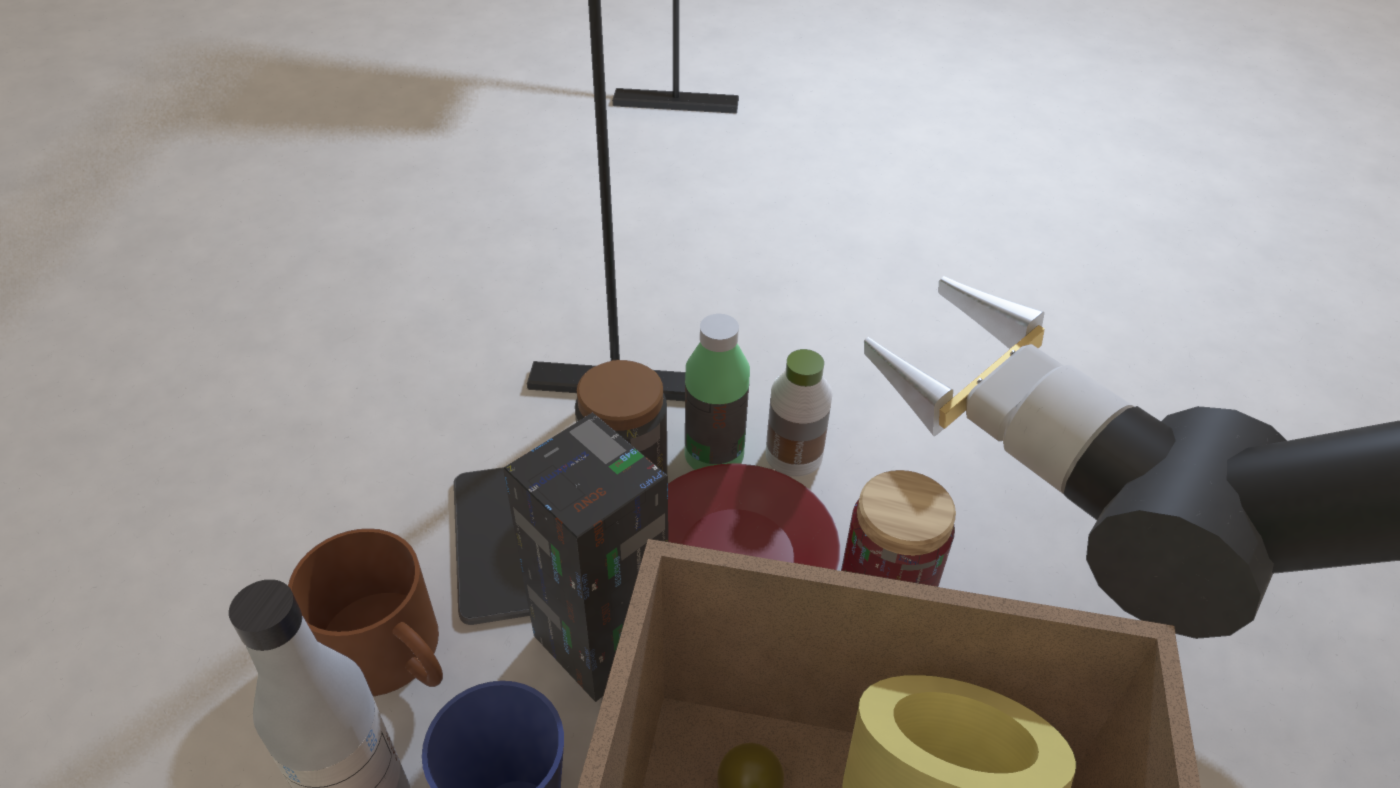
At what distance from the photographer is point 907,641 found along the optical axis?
0.60 metres

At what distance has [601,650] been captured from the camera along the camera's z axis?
2.201 feet

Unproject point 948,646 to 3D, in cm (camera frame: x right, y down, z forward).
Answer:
(14.7, 15.0, 59.9)

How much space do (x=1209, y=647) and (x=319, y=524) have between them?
2.269 ft

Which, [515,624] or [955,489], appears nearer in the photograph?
[515,624]

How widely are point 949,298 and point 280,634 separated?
1.703 ft

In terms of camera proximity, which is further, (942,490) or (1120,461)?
(942,490)

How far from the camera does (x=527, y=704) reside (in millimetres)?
606

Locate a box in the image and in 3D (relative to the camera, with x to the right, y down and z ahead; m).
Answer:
[584, 541], at (-0.067, 0.085, 0.582)

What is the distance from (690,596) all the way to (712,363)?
0.725ft

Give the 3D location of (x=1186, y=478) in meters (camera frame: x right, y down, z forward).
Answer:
(0.285, 0.050, 0.593)

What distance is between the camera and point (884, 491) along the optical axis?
694 mm

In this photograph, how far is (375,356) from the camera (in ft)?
3.13

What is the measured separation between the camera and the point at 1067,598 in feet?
2.55

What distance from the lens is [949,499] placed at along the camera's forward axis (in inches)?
27.17

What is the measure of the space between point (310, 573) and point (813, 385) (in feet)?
1.30

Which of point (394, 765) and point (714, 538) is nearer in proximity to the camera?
point (394, 765)

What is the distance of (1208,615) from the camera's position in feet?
1.96

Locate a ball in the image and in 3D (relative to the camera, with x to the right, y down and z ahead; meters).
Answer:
[750,768], at (0.031, 0.233, 0.629)
